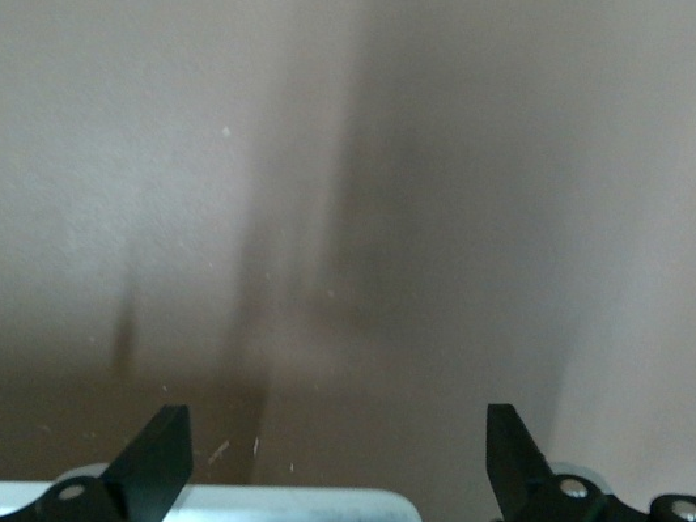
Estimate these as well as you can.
Quick one: depth of the spot at x=17, y=442 (m)? A rough figure will do.
Answer: 0.28
How far away does the spot at x=313, y=508 sit from the point where this was shot (m)? A rough figure will do.
Answer: 0.16
Work out whether the spot at x=128, y=510 or the spot at x=373, y=280 is the more distant one.
Answer: spot at x=373, y=280
Distance of the spot at x=615, y=147 from the lens (m)? A rough figure will do.
Answer: 0.30
please estimate depth for the spot at x=251, y=242
Report lengths in m. A rough figure will do.
Answer: 0.28
Tell me if the spot at x=161, y=245 is beyond 0.4 m from the camera.
Answer: no
If you measured straight from the spot at x=17, y=442 to the spot at x=251, y=242 with a ruler, what would you get (m)? A rough figure will do.
Answer: 0.17
